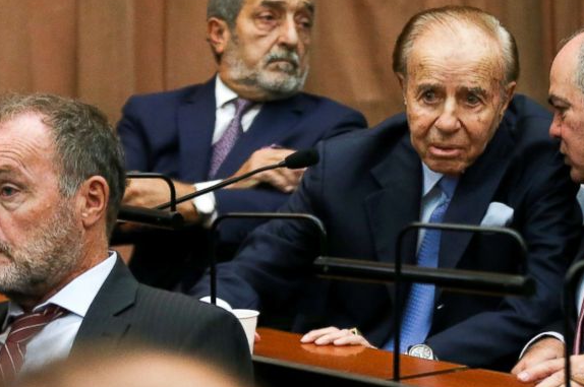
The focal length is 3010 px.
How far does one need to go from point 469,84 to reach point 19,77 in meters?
2.78

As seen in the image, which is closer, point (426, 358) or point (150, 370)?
point (150, 370)

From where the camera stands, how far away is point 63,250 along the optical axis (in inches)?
205

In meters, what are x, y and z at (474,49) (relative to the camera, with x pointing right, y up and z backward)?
(0.43, 0.34, -7.15)

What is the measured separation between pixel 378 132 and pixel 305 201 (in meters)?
0.26

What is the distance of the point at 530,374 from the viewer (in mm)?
5373

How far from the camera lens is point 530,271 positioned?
6.63m

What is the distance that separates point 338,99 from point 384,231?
9.92 feet

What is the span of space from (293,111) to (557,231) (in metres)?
2.11

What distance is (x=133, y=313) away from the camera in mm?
4929

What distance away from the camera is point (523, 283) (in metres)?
4.69

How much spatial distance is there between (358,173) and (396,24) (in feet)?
9.11

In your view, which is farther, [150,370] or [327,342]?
[327,342]

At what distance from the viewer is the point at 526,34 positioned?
9.85 metres

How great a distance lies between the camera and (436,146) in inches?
275

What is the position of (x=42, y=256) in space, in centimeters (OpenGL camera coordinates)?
(-43, -11, -516)

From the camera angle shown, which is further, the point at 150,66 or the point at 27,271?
the point at 150,66

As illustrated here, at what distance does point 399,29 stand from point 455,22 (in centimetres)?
269

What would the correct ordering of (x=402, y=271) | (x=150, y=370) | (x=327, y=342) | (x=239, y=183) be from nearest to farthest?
(x=150, y=370)
(x=402, y=271)
(x=327, y=342)
(x=239, y=183)

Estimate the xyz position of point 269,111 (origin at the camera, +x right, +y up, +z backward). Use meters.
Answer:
(-0.07, 0.24, -8.70)

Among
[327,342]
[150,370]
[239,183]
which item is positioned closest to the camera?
[150,370]

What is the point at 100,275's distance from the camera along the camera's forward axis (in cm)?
520

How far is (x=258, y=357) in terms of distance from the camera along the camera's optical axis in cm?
572
